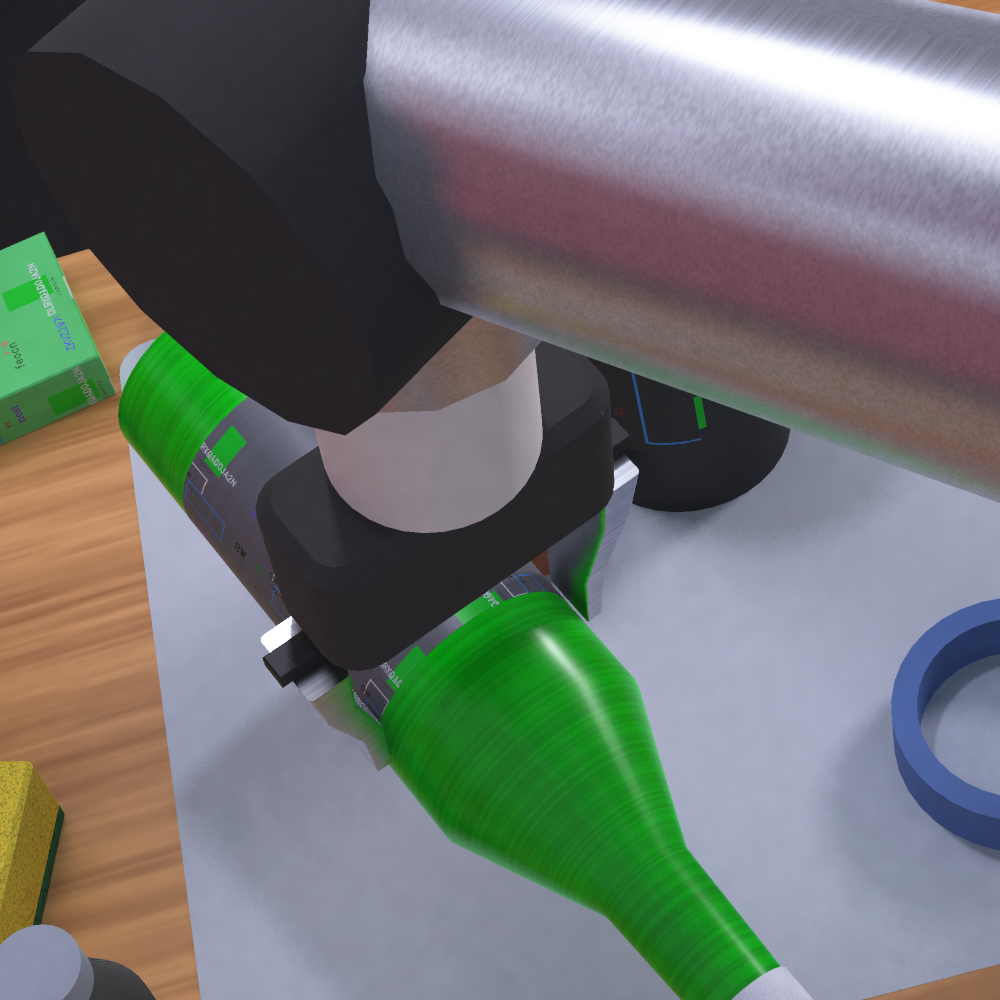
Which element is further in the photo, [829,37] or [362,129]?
[362,129]

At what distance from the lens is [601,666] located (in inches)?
28.74

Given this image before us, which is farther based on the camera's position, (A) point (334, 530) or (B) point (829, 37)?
(A) point (334, 530)

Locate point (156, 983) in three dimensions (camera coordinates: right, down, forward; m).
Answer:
(-0.128, 0.180, 0.898)

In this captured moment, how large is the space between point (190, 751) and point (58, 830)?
60 mm

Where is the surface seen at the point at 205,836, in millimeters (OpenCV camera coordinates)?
(-114, 130, 931)

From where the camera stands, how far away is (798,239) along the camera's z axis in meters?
0.385

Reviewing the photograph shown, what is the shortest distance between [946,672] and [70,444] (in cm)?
39.9

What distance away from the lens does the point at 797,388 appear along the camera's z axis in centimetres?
39.8

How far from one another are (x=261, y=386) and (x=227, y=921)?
0.433 meters

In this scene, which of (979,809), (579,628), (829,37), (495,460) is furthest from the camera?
(979,809)

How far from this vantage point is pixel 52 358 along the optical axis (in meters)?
1.055

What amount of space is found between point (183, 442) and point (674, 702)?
0.804ft

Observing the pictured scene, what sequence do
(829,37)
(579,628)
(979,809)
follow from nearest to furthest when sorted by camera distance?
(829,37)
(579,628)
(979,809)

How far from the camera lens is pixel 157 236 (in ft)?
1.629

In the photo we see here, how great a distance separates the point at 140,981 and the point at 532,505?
236mm

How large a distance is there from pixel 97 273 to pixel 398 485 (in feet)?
1.825

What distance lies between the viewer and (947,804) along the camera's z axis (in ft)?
2.828

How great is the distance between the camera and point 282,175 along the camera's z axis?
44.5 cm

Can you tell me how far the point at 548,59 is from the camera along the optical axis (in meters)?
0.426

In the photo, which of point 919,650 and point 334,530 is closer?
point 334,530

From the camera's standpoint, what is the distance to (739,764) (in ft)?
2.982

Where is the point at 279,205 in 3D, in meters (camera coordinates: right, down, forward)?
(-0.041, -0.054, 0.445)
